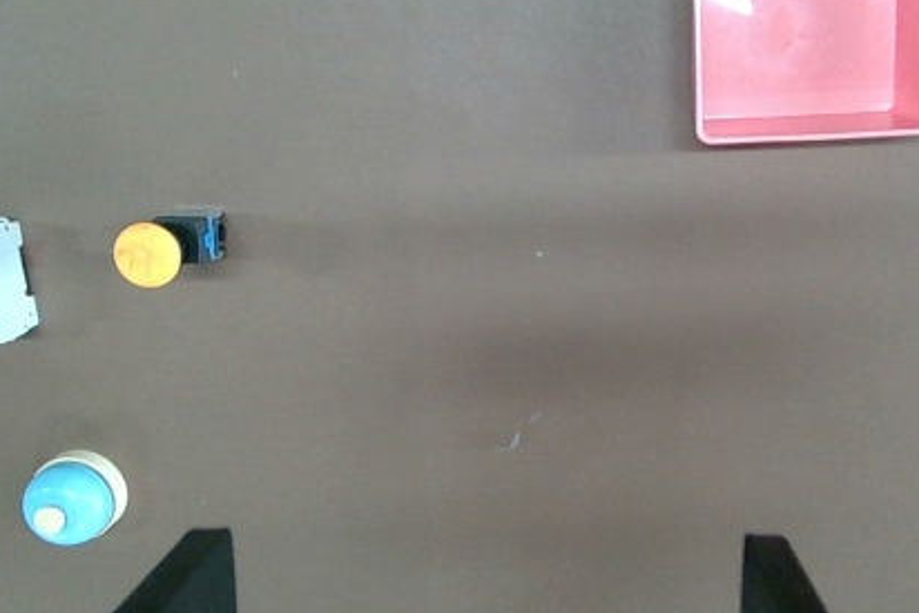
Input: Distance of the yellow cap from the lens (meters)?
Output: approx. 0.504 m
Input: Q: in the tool frame, how should the end effector translate to align with the yellow cap (meters)?
Output: 0.227 m to the left / 0.015 m up
